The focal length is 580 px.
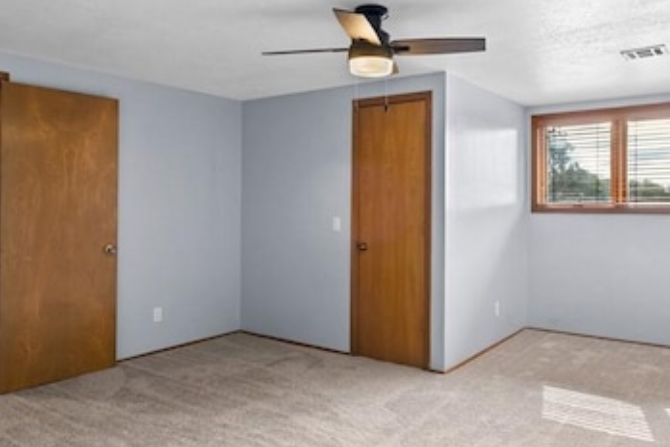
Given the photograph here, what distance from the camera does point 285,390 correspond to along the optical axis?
161 inches

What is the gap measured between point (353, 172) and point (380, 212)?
446 millimetres

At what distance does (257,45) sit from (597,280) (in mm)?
3829

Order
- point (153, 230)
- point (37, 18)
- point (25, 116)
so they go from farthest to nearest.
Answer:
point (153, 230) → point (25, 116) → point (37, 18)

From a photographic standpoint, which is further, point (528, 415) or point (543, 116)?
point (543, 116)

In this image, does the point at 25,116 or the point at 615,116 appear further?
the point at 615,116

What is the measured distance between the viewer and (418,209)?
4.58m

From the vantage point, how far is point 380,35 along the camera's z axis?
9.51ft

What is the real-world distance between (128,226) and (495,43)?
320 centimetres

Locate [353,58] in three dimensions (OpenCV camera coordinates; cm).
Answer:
(10, -85, 299)

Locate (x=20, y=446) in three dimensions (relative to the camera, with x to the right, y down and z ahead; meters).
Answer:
(-1.66, 1.18, 3.21)

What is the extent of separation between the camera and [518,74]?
4.38 m

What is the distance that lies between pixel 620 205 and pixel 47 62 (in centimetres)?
496

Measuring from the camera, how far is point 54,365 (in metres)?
4.35

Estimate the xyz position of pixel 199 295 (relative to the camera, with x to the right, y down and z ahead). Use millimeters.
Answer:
(-1242, 667, 5496)

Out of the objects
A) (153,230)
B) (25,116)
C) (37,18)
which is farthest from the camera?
(153,230)

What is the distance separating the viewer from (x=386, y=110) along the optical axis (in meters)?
4.78

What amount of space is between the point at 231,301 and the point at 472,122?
9.42 ft

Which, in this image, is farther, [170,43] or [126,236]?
[126,236]

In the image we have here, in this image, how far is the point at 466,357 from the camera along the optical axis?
4.78 meters

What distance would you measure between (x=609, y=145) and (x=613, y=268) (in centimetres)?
117

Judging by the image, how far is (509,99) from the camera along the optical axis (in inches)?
213

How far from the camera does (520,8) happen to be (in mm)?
2934
